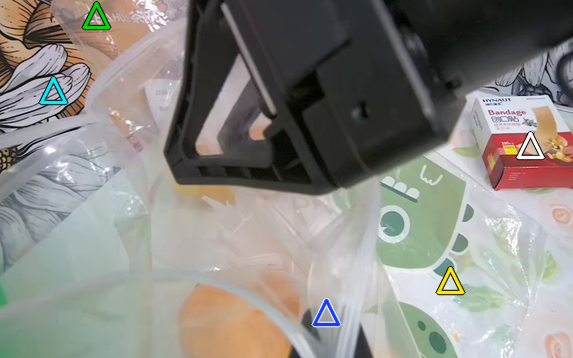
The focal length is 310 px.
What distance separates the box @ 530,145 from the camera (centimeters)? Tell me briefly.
About 36.0 cm.
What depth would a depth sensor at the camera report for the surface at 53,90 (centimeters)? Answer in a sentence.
That's 44.7 cm.
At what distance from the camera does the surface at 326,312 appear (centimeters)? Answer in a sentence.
I'd estimate 8.8 cm.
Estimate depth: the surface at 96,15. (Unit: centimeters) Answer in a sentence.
It's roughly 29.9 cm from the lens.
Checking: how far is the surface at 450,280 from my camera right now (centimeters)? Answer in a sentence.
I'd estimate 33.4 cm.
